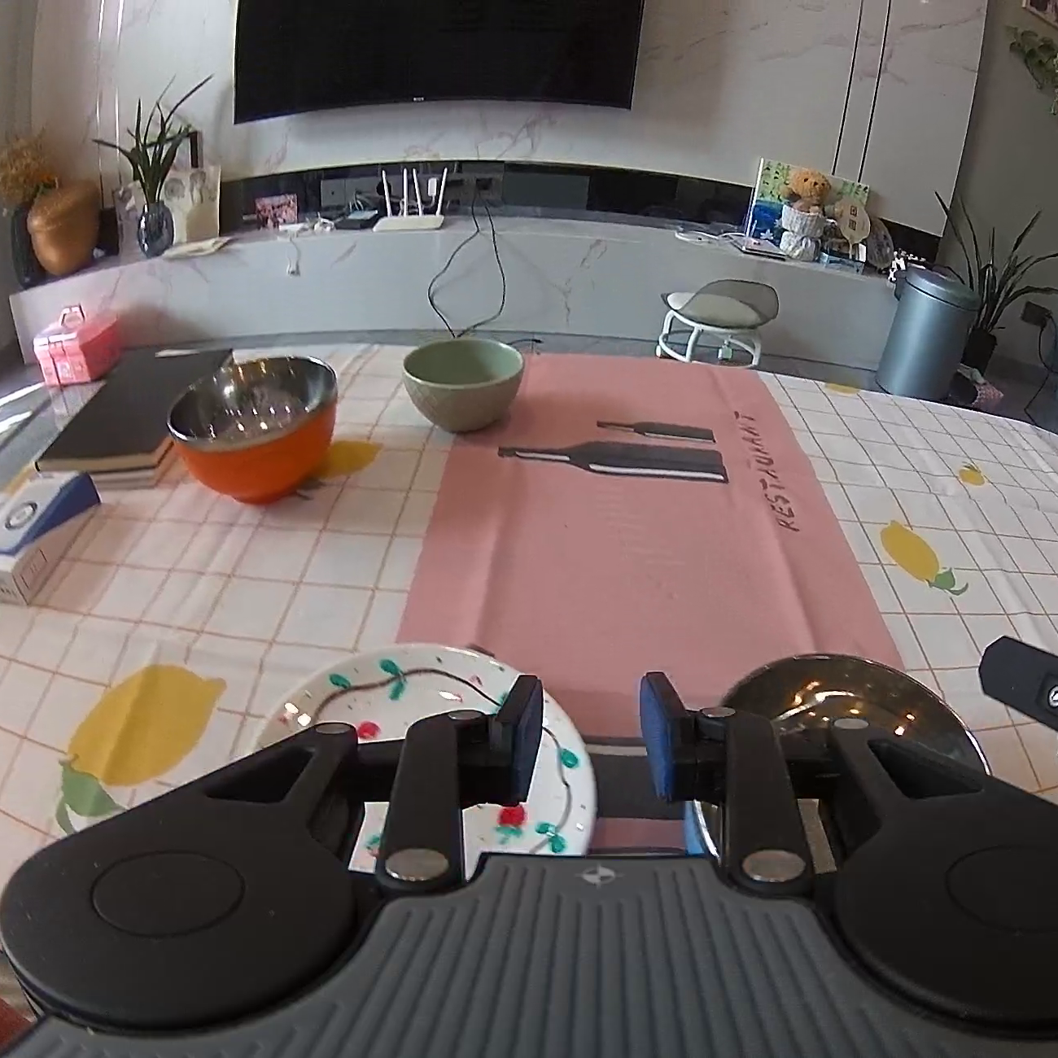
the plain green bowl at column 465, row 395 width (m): 0.088
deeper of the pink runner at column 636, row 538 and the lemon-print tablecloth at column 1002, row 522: lemon-print tablecloth
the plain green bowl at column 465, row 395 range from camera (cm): 42.7
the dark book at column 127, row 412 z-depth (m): 0.417
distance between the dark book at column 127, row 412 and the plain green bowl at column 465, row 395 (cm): 32.6
